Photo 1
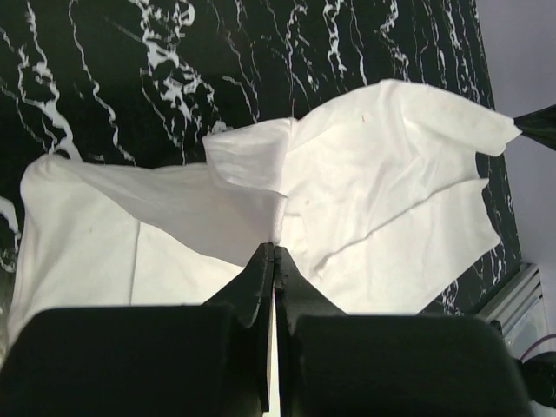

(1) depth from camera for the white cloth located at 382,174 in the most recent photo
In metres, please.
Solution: around 0.452 m
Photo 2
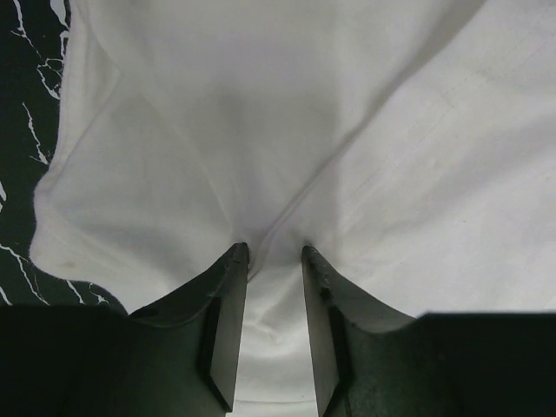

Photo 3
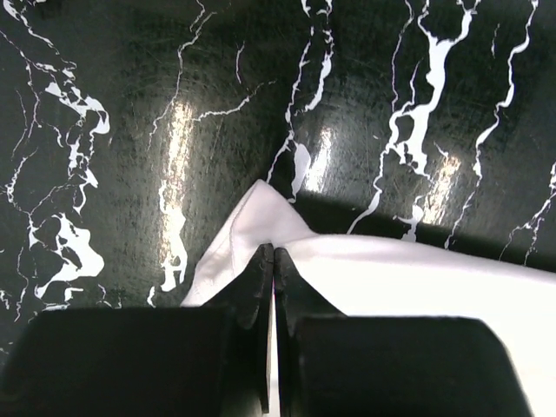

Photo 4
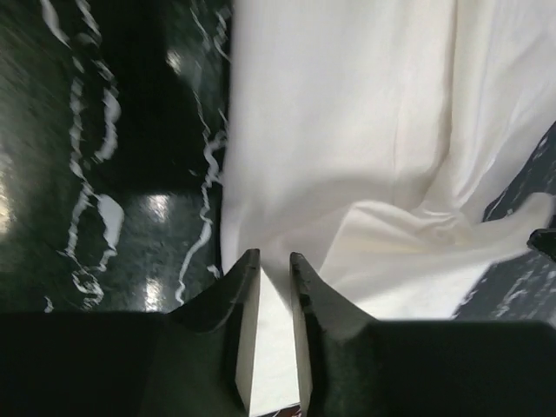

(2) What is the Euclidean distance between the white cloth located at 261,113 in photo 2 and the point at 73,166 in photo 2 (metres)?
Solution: around 0.076 m
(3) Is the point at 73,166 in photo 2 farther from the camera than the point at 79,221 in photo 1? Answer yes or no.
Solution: no
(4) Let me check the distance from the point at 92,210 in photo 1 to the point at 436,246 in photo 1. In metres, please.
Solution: around 0.466 m
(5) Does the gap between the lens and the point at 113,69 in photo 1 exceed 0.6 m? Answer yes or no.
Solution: no
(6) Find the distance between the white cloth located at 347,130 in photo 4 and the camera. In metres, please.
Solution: around 0.170 m
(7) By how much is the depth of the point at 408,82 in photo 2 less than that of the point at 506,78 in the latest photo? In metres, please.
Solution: 0.070 m
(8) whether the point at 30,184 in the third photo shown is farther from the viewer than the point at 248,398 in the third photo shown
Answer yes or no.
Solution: yes
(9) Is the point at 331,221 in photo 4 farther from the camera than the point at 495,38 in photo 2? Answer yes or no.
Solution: yes
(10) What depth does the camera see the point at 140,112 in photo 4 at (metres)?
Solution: around 0.126 m
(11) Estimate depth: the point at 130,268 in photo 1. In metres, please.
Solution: around 0.278 m
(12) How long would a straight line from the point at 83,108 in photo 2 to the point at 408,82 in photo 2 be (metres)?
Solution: around 0.124 m
